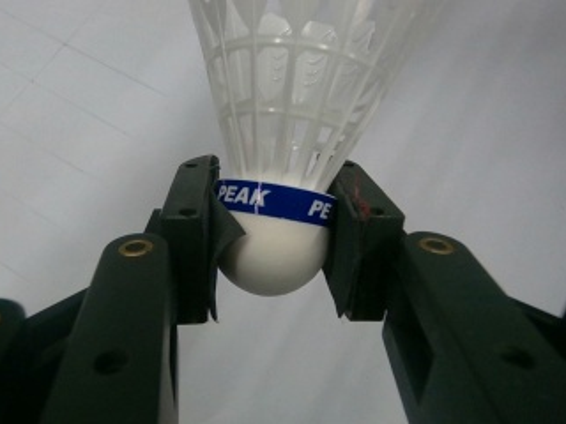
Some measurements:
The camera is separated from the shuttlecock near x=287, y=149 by 3.4 in.
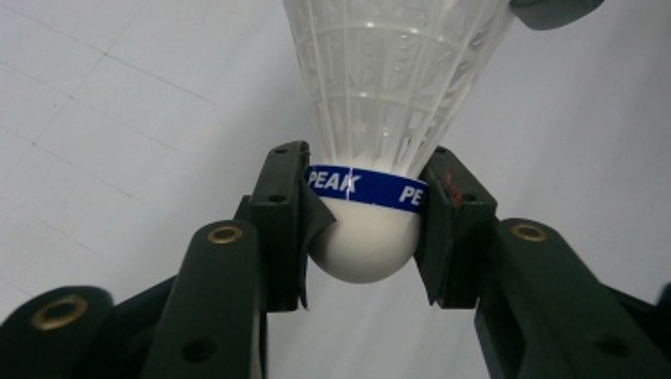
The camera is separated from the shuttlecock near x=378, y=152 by 3.4 in.
